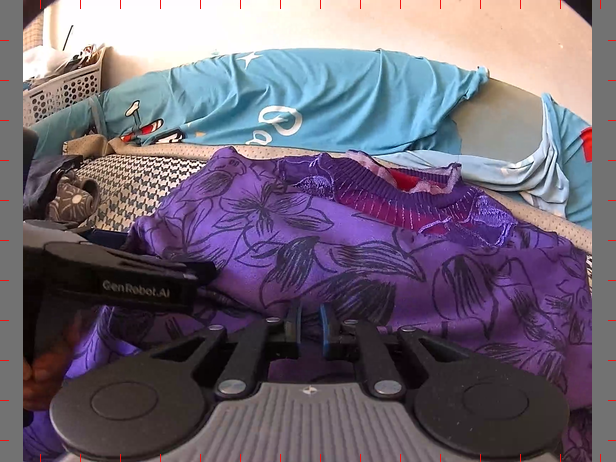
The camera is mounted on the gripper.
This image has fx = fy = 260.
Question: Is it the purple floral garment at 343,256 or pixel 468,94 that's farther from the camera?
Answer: pixel 468,94

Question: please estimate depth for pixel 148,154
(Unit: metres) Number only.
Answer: 0.426

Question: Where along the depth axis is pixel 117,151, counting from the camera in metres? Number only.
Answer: 0.473

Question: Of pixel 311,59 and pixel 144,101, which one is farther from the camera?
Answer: pixel 144,101

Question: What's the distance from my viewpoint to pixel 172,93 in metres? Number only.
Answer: 0.391

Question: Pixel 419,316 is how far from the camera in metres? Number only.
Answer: 0.149

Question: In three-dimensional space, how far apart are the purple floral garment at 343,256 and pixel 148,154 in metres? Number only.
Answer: 0.458

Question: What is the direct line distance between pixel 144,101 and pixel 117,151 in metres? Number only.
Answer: 0.135

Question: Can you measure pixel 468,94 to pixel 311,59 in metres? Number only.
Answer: 0.218

